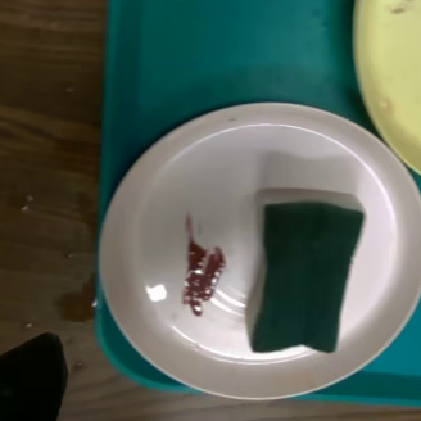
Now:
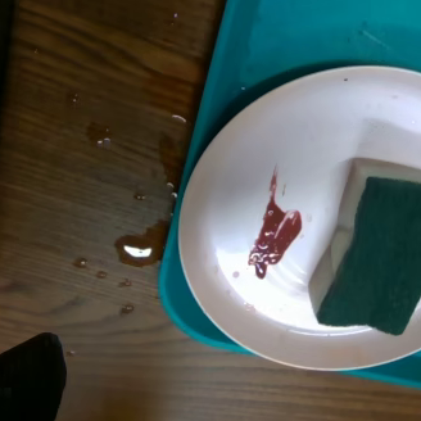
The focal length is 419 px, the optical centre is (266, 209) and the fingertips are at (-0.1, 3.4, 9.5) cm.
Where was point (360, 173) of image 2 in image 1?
[261, 204]
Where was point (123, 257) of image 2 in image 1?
[65, 314]
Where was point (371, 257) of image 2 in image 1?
[286, 280]
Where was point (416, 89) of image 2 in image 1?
[300, 118]
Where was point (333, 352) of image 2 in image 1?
[283, 378]
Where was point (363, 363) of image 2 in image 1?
[315, 386]
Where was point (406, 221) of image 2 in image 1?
[310, 241]
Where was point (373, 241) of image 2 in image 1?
[285, 265]
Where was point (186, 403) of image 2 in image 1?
out of view
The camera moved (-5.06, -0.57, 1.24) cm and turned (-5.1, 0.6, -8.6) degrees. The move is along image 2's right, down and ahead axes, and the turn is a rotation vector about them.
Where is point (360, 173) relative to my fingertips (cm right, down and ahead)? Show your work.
Same point in image 1: (261, 204)
Lens distortion: small
With the camera's turn undone = (261, 204) rotated by (5.1, -0.6, 8.6) degrees = (260, 166)
Parallax in x = 260 - 360 = -100 px
Pixels from centre = 260 - 266 = -6 px
Depth = (focal length * move right - pixels from centre * move ahead) / parallax = (419 * (-5.06) - (-6) * 1.24) / (-100) = (-2120.14 - (-7.44)) / (-100) = -2112.7 / (-100) = 21.1 cm
Right of the camera = (x - centre x) * depth / focal length = (360 - 266) * 21.1 / 419 = 4.7 cm
Down from the camera = (y - centre y) * depth / focal length = (173 - 209) * 21.1 / 419 = -1.8 cm
Offset = (right, down, depth) - fingertips = (4.7, -1.8, 21.1) - (-0.1, 3.4, 9.5) = (4.8, -5.2, 11.6) cm
Between the fingers? no
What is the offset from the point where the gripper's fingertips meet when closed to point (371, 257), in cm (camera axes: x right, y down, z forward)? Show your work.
Same point in image 1: (286, 280)
Lens distortion: small
With the camera's turn undone = (286, 280) rotated by (5.1, -0.6, 8.6) degrees = (273, 244)
Parallax in x = 273 - 371 = -98 px
Pixels from centre = 273 - 266 = 7 px
Depth = (focal length * move right - pixels from centre * move ahead) / parallax = (419 * (-5.06) - 7 * 1.24) / (-98) = (-2120.14 - 8.68) / (-98) = -2128.82 / (-98) = 21.7 cm
Right of the camera = (x - centre x) * depth / focal length = (371 - 266) * 21.7 / 419 = 5.4 cm
Down from the camera = (y - centre y) * depth / focal length = (257 - 209) * 21.7 / 419 = 2.5 cm
Offset = (right, down, depth) - fingertips = (5.4, 2.5, 21.7) - (-0.1, 3.4, 9.5) = (5.5, -0.9, 12.2) cm
Between the fingers? no
